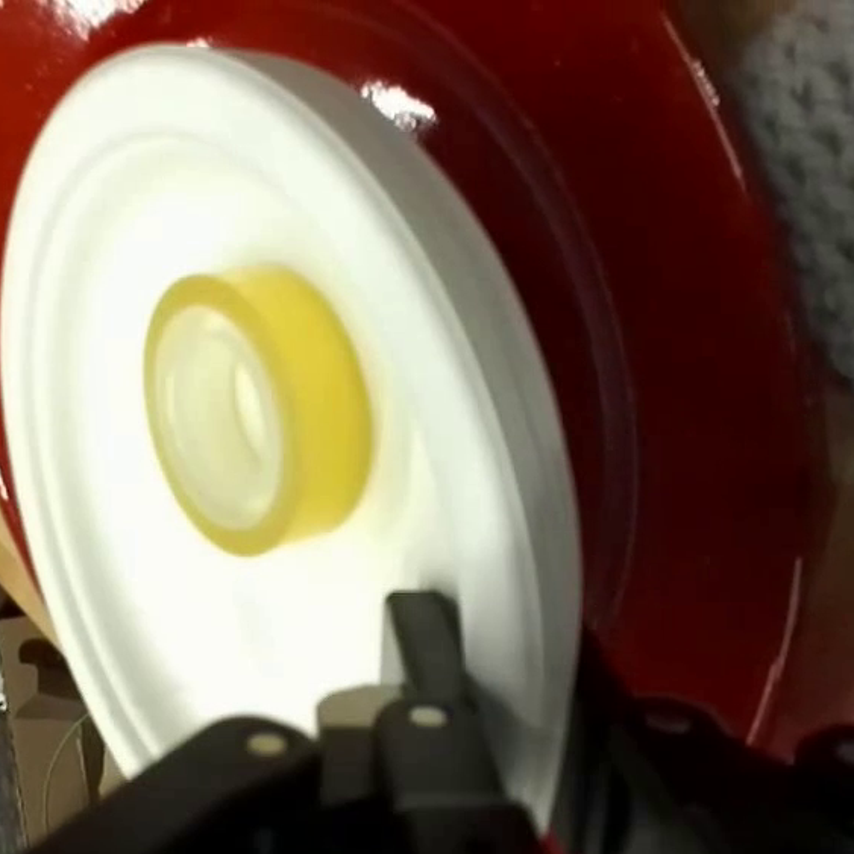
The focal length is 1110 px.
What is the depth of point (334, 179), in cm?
13.9
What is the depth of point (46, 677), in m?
2.112
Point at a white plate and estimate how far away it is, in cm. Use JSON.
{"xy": [179, 178], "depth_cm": 18.5}
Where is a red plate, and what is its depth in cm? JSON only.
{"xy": [549, 94], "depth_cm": 18.6}
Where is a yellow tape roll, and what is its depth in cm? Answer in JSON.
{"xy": [254, 383], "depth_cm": 18.3}
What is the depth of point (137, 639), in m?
0.246
